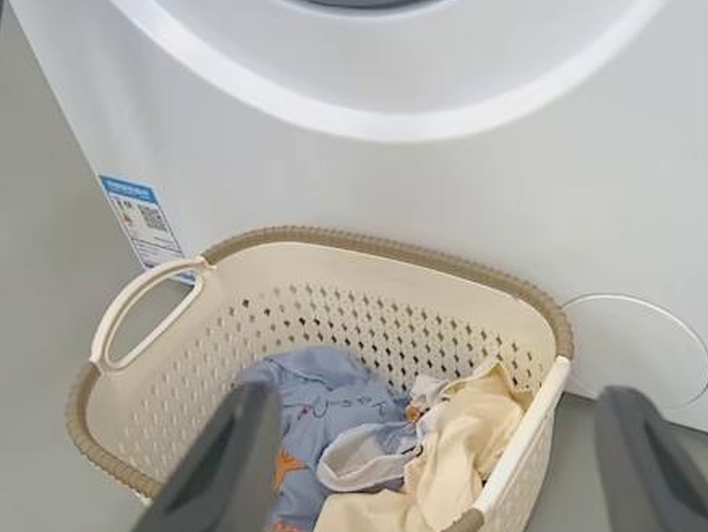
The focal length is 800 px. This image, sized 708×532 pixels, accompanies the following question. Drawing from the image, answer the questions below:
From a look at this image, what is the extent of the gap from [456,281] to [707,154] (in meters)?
0.190

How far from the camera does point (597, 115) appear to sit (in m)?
0.406

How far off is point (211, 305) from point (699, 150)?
0.347m

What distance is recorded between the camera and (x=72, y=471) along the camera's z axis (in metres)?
0.631

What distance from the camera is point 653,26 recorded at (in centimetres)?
36.0

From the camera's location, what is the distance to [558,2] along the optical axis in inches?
15.60

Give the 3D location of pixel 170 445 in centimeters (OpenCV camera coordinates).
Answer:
(-12.8, 12.6, 57.3)

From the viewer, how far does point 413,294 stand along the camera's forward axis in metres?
0.559

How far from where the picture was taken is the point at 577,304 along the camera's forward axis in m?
0.501

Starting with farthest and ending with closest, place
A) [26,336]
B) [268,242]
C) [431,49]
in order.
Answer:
1. [26,336]
2. [268,242]
3. [431,49]

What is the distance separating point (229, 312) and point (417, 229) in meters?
0.158

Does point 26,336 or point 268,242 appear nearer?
point 268,242

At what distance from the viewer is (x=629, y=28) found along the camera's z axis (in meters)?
0.373

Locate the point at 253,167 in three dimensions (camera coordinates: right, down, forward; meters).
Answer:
(-0.072, -0.070, 0.588)

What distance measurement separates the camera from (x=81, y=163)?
3.250ft

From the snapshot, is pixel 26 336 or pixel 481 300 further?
pixel 26 336

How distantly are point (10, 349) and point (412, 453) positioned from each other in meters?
0.439

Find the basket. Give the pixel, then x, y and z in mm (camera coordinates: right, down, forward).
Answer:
[154,409], at (-135, 98, 558)
